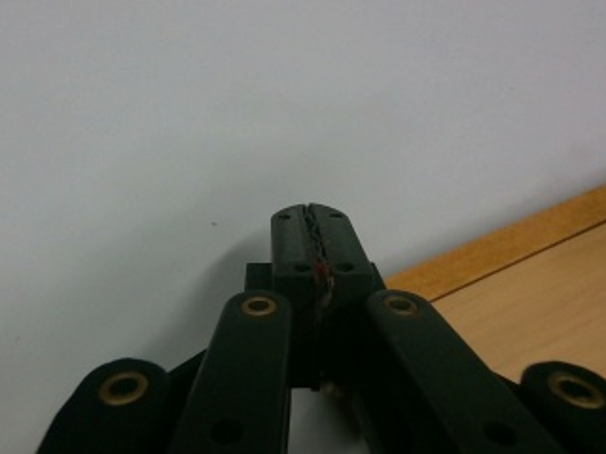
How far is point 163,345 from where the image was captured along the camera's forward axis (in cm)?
10.4

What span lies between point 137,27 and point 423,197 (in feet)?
0.44

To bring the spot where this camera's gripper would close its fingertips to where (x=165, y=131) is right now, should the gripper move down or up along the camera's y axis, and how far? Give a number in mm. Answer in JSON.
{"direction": "up", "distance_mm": 41}

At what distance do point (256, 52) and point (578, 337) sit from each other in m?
0.14

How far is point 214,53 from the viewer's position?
0.16 metres

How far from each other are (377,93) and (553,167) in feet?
0.22

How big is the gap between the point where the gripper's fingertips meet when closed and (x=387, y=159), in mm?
51

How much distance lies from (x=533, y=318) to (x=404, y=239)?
1.53 inches

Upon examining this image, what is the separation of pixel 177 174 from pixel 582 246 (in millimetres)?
121

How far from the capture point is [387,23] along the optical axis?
18.2 cm

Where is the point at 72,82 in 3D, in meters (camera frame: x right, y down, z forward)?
(-0.086, -0.055, 0.147)

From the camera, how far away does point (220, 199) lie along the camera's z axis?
0.13 meters

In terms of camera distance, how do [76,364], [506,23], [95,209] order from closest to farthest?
[76,364]
[95,209]
[506,23]

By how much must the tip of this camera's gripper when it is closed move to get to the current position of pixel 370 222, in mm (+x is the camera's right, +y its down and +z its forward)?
(21, -9, 16)

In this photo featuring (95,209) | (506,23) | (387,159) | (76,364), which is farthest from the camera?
(506,23)

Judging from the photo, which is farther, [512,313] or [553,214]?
[553,214]

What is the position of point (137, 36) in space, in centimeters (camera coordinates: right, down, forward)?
(-6.8, -7.8, 16.3)

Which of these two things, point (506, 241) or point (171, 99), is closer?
point (506, 241)

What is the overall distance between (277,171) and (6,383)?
9.5 centimetres

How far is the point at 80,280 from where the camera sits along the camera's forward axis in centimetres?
11.0

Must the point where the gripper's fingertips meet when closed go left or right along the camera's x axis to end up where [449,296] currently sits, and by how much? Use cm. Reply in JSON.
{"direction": "right", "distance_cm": 3.7}

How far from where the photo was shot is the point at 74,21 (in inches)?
6.47

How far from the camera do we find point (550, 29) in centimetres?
18.9

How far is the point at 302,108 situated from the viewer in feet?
0.50

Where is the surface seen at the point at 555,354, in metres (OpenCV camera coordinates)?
(0.060, 0.030, 0.103)

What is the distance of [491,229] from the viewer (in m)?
0.13
